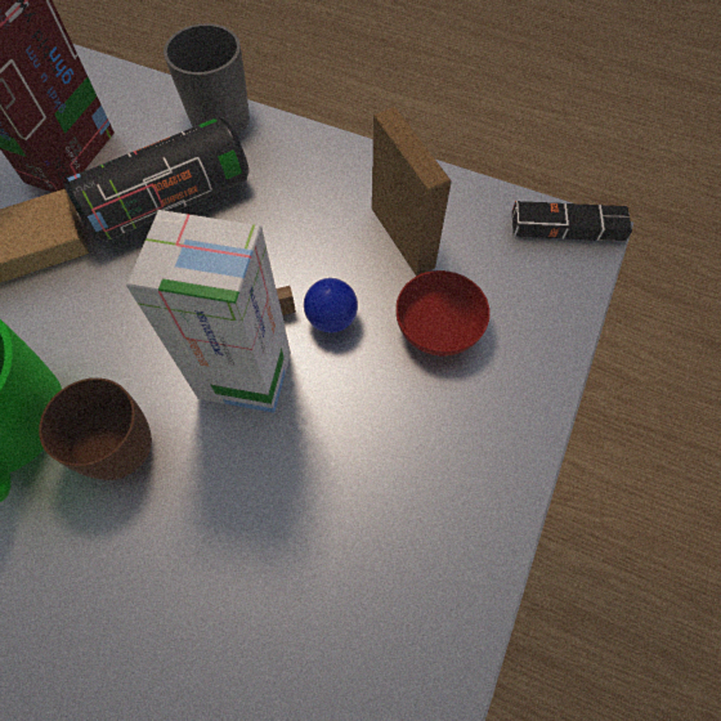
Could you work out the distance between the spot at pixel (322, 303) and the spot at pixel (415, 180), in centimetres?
10.3

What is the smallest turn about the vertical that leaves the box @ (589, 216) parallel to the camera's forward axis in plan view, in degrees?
86

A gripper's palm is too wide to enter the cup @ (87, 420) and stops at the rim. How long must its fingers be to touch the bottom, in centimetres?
4.0

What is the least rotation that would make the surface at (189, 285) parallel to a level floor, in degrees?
0

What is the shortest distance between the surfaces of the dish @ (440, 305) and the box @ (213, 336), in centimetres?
7.9

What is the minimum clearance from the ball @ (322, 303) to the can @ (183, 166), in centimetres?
12.2

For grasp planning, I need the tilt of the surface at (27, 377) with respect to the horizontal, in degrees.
89

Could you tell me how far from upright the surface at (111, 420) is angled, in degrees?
90

